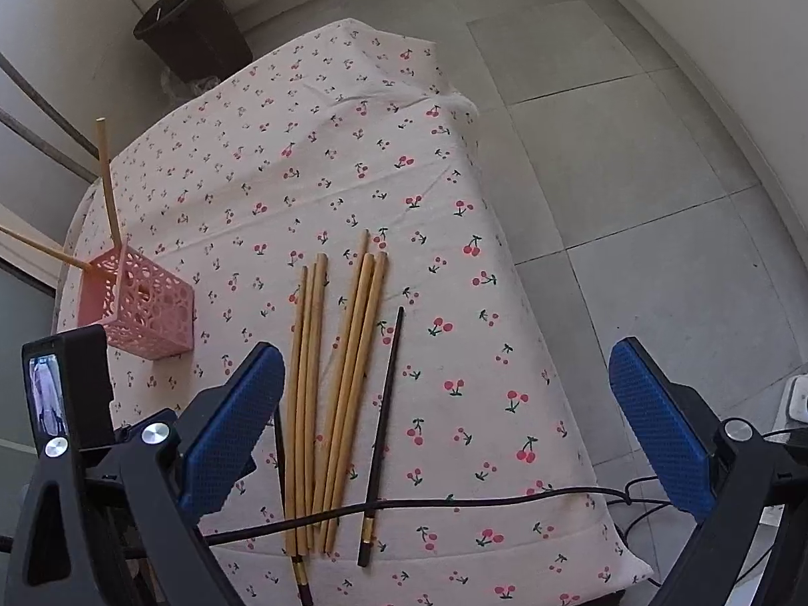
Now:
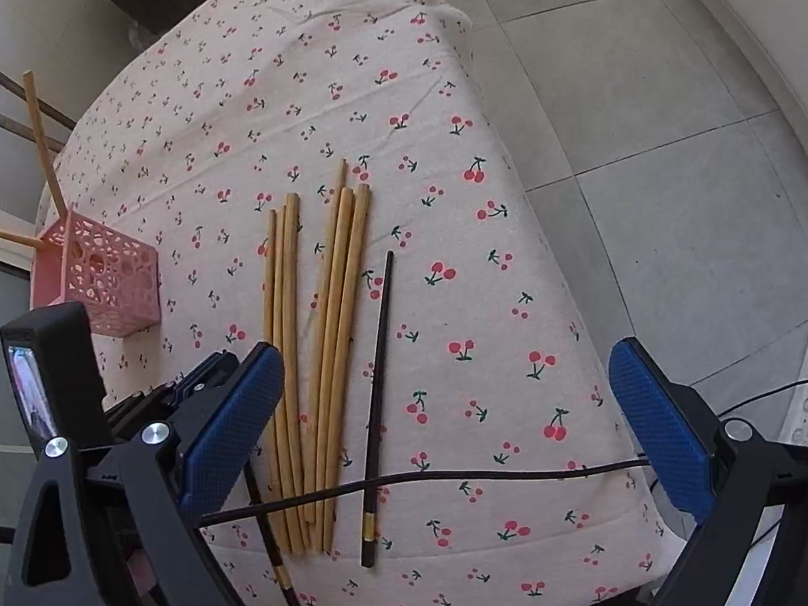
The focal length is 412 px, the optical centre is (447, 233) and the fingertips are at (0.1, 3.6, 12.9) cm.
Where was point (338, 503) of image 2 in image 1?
[342, 510]
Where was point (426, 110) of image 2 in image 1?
[436, 193]
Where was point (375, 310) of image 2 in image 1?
[386, 353]
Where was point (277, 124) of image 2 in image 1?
[309, 193]
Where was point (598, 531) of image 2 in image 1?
[561, 541]
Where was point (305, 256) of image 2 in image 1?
[330, 306]
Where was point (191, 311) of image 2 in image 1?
[224, 344]
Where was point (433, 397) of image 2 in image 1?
[429, 424]
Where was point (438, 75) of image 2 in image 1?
[447, 164]
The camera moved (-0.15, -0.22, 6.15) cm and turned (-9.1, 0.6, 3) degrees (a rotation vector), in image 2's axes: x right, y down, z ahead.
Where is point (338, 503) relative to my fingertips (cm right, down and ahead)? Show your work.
In image 1: (342, 510)
Lens distortion: too large to triangulate
Estimated depth ≈ 20.3 cm
Right of the camera ≈ -6.6 cm
Down from the camera ≈ 16.4 cm
From the fingertips = (right, down, depth) - fingertips = (-6.6, 16.4, 20.3) - (0.1, 3.6, 12.9) = (-6.7, 12.8, 7.4) cm
If I closed now, would that point be between the fingertips? no
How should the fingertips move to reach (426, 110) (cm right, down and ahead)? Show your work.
In image 1: (436, 193)
Lens distortion: too large to triangulate
Estimated depth ≈ 26.9 cm
Right of the camera ≈ -1.4 cm
Down from the camera ≈ -8.3 cm
From the fingertips = (right, down, depth) - fingertips = (-1.4, -8.3, 26.9) - (0.1, 3.6, 12.9) = (-1.5, -11.9, 14.0) cm
If I closed now, would that point be between the fingertips? no
